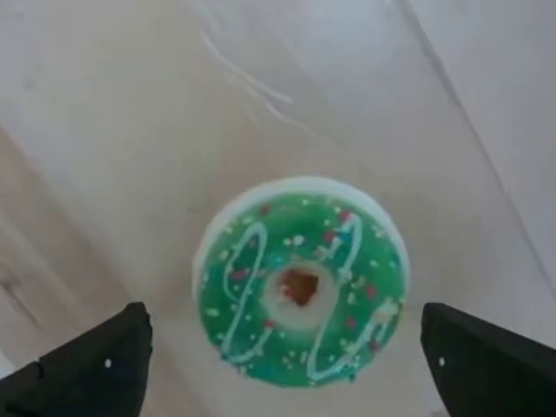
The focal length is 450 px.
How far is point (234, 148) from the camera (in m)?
0.108
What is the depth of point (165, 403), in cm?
12.4
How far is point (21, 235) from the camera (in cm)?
11.3
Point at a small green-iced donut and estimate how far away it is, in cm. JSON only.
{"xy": [301, 264], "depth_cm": 9.7}
